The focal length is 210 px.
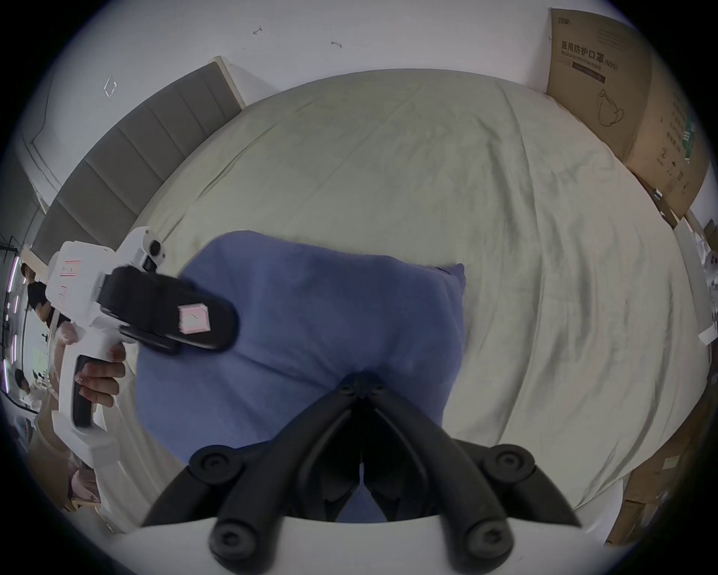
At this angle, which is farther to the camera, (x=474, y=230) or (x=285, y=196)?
(x=285, y=196)

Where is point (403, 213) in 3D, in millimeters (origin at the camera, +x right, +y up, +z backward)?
(39, 65, -176)

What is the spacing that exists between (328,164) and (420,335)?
0.228m

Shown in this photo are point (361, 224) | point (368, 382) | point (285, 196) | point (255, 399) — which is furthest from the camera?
point (285, 196)

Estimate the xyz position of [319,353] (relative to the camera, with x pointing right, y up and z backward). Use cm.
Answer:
(-2.6, -4.3, -13.4)

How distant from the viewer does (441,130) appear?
0.234 metres

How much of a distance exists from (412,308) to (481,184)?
157mm

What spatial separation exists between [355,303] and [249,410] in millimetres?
109

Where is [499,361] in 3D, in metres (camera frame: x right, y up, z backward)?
(0.090, -0.047, -0.112)

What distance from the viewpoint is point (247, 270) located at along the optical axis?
0.498ft

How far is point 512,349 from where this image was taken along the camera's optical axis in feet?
0.368

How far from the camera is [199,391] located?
13.2cm

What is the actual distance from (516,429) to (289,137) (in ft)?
1.585

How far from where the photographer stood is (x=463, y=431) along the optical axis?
100 mm

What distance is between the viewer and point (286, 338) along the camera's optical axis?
139 mm

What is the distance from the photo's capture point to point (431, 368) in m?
0.110

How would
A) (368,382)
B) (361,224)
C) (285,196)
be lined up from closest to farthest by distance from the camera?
(368,382), (361,224), (285,196)

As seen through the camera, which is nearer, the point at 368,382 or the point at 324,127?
the point at 368,382

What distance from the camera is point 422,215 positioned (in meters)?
0.172

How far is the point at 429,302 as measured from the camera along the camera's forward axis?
12.0 centimetres

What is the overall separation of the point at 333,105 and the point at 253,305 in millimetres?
477

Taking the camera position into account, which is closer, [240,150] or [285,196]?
[285,196]

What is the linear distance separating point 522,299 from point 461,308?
5.3cm
